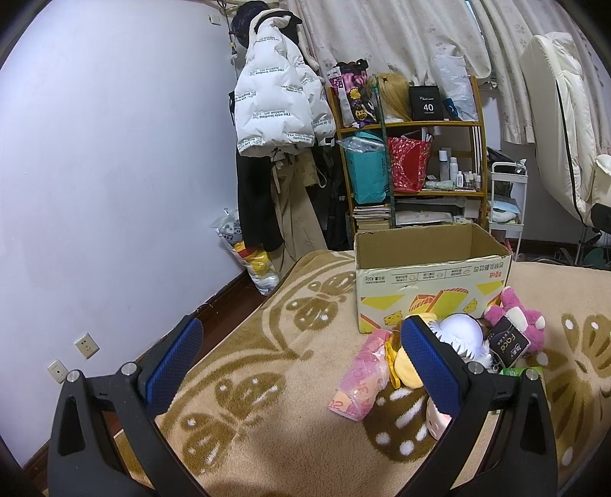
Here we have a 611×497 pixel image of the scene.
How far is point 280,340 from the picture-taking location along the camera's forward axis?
14.88 inches

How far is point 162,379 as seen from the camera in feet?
0.207

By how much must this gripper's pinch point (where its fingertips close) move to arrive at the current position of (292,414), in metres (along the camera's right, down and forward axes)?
(-0.012, 0.167, 0.106)

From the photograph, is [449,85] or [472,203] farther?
[472,203]

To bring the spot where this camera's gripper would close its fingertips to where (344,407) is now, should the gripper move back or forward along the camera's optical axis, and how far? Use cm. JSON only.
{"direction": "forward", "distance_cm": 9.2}

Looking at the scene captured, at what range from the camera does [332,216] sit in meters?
1.259

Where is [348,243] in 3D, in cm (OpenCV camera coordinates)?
(24.8, -3.4, 126.4)

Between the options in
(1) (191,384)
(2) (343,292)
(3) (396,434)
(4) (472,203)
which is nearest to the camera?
(3) (396,434)

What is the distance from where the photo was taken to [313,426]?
21.9 cm

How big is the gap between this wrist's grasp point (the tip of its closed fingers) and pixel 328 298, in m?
0.333

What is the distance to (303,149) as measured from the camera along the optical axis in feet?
3.467

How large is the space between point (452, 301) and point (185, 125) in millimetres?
1235

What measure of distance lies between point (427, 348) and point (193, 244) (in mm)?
1151

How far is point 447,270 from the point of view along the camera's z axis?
0.268 metres

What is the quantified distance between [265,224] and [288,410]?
0.897 metres

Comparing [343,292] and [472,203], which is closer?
[343,292]

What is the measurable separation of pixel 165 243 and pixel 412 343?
1.088m

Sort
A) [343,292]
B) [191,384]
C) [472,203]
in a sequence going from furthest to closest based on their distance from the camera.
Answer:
[472,203] → [343,292] → [191,384]

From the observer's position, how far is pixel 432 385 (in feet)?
0.226

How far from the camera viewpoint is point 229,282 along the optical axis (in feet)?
4.234

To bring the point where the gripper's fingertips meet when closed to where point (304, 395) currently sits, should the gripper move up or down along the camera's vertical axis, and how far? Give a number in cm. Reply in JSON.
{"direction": "down", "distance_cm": 15.2}

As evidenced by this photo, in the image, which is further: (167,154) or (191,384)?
(167,154)

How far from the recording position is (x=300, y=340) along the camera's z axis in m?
0.366

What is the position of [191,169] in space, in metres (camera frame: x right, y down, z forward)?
(-0.537, -0.388, 1.015)

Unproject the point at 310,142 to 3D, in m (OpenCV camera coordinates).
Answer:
(0.030, -0.400, 0.816)

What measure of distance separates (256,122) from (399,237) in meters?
0.639

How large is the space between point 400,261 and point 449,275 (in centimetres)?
15.3
